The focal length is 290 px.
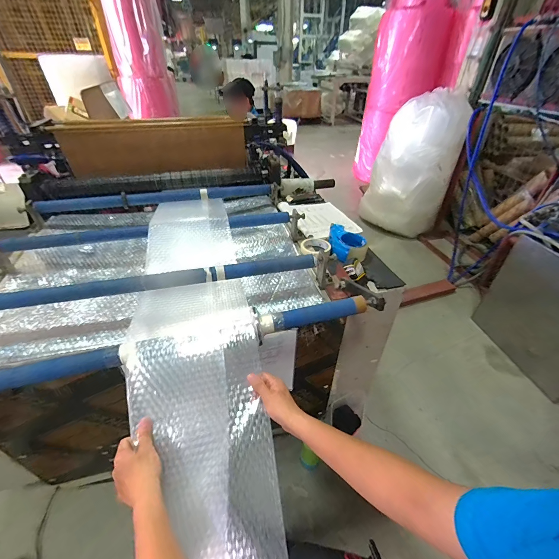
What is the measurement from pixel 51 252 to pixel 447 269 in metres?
2.38

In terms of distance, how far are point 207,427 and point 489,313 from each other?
1.86 metres

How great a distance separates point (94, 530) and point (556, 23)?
290.9cm

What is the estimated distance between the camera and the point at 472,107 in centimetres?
215.6

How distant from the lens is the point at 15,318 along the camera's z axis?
2.238 ft

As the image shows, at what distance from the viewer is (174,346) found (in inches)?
20.71

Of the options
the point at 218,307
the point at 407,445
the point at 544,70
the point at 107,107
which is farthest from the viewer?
the point at 107,107

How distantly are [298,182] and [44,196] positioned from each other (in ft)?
3.13

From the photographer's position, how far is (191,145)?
1.27 metres

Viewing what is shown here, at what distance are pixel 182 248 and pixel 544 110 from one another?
2.06m

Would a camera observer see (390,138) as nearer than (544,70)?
No

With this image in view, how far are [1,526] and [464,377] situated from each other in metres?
2.09

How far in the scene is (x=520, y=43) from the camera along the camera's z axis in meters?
1.66

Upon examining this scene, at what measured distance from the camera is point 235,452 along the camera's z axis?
476mm

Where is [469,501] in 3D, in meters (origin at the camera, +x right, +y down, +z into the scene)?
(0.190, 0.223, 0.280)

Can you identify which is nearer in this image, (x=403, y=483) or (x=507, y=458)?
(x=403, y=483)

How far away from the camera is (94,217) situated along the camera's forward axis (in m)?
1.12

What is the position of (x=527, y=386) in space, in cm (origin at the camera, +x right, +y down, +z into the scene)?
(122.4, 52.9, 140.6)

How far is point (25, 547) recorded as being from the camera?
1008 millimetres

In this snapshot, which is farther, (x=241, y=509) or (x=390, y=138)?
(x=390, y=138)

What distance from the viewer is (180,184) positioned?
1191mm

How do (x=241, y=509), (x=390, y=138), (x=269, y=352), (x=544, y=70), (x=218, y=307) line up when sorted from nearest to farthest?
(x=241, y=509), (x=218, y=307), (x=269, y=352), (x=544, y=70), (x=390, y=138)

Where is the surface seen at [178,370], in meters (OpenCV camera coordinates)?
(-0.179, 0.162, 0.507)
